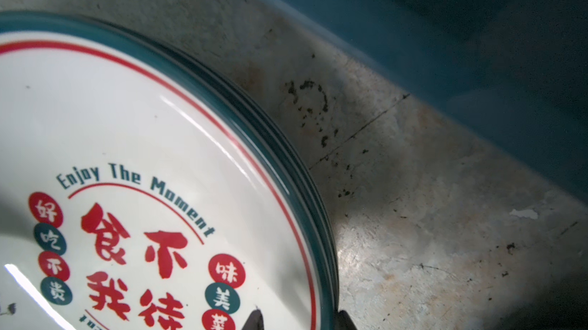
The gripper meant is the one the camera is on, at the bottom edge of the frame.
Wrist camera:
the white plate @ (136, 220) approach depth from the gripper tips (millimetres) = 32
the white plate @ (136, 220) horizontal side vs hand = left
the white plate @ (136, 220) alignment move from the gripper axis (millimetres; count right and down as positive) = [-73, -24]
